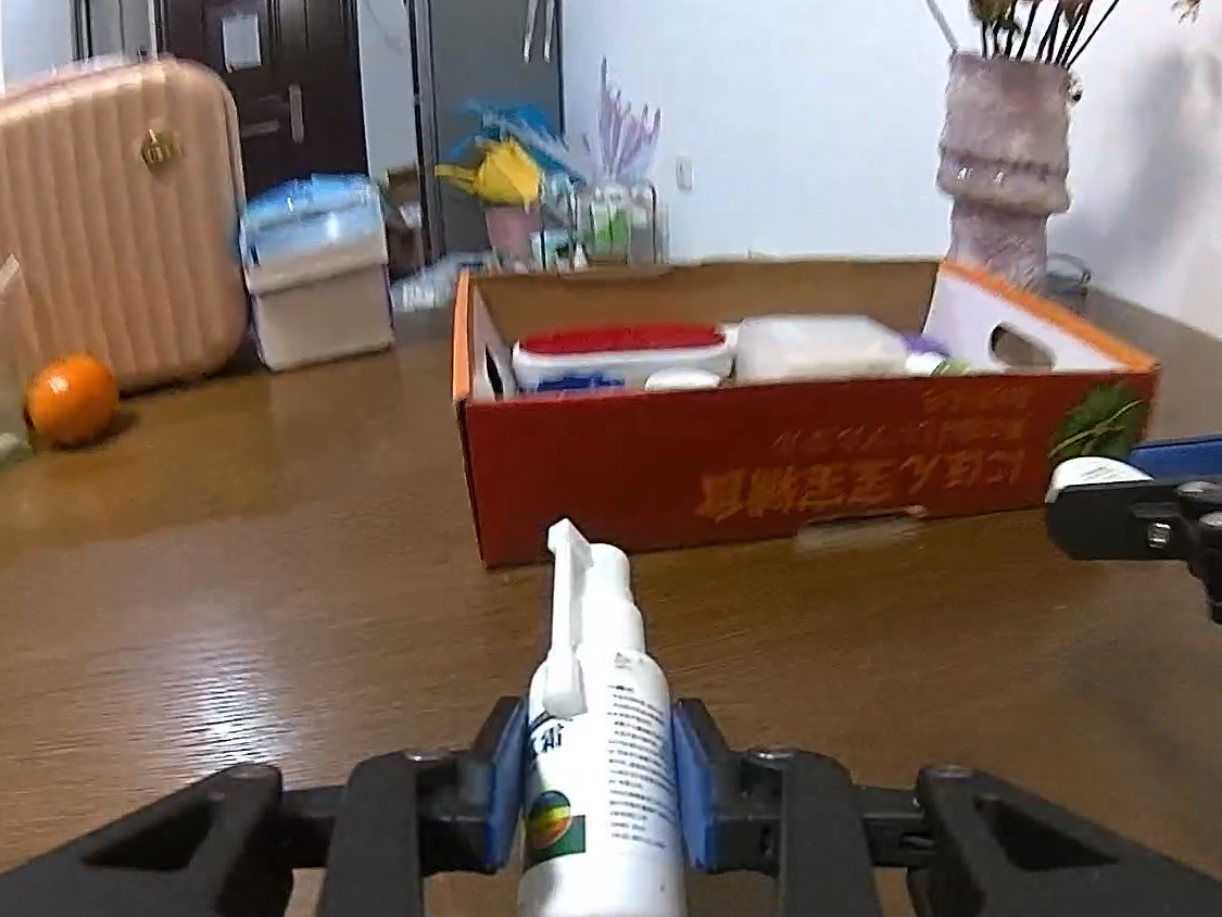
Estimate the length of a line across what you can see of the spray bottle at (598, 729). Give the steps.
True span ≈ 2.4 cm
Endpoints: (528, 729), (671, 731)
Span in the image = √((671 − 528)² + (731 − 729)²) = 143 px
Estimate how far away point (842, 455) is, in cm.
31.0
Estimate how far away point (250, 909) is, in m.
0.074
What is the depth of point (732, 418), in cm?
29.3
